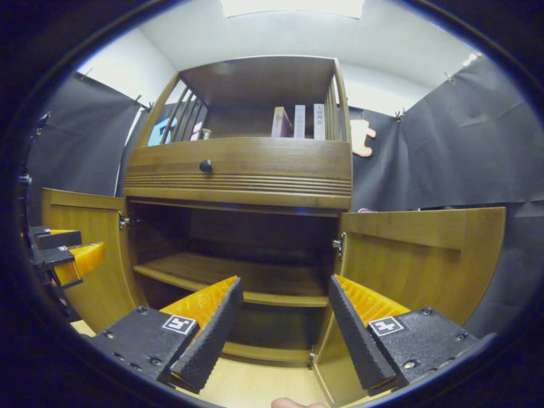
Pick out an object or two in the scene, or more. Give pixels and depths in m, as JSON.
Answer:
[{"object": "bare wooden inner shelf", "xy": [263, 280], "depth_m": 0.442}]

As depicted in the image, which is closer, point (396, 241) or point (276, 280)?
point (396, 241)

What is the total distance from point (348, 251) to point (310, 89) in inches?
27.86

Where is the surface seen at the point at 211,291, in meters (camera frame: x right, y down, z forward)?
(-0.045, 0.070, 0.111)

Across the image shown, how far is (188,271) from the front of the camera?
444 millimetres

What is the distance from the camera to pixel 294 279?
45.8cm

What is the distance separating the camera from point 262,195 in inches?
12.57

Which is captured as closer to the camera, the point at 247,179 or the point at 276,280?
the point at 247,179

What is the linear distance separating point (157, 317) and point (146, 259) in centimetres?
50.9

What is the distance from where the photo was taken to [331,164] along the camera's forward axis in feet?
1.028

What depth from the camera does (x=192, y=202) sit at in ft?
1.141

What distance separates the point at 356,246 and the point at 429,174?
2.523 ft

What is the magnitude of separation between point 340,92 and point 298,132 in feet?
0.735

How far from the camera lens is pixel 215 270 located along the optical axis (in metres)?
0.478

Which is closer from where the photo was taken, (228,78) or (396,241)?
(396,241)

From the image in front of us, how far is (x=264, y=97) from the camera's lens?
2.265 ft

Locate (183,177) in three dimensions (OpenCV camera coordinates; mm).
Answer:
(-185, -64, 345)

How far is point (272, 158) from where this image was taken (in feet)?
1.071
